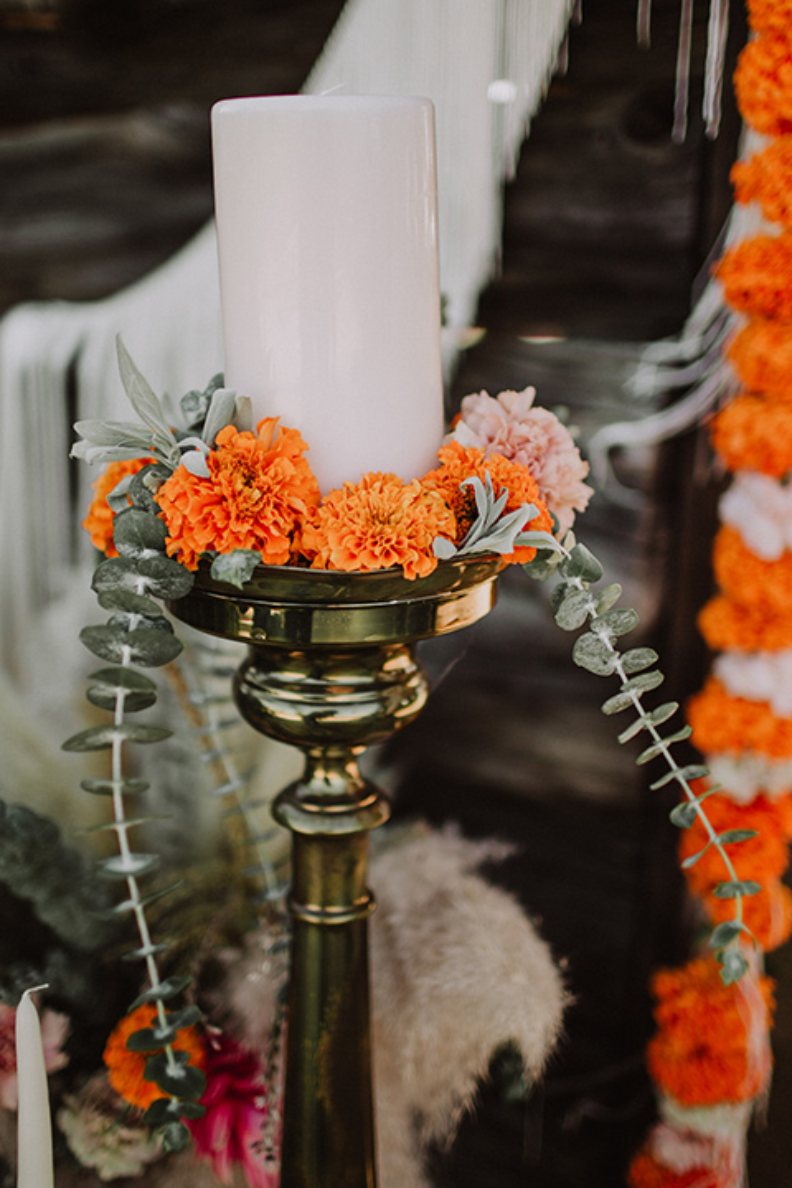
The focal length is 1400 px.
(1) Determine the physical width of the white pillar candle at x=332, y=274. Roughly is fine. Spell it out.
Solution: seven centimetres
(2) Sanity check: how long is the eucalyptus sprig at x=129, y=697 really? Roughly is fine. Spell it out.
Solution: twenty-two centimetres
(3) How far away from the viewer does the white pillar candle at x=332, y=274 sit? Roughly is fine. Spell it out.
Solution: forty-six centimetres
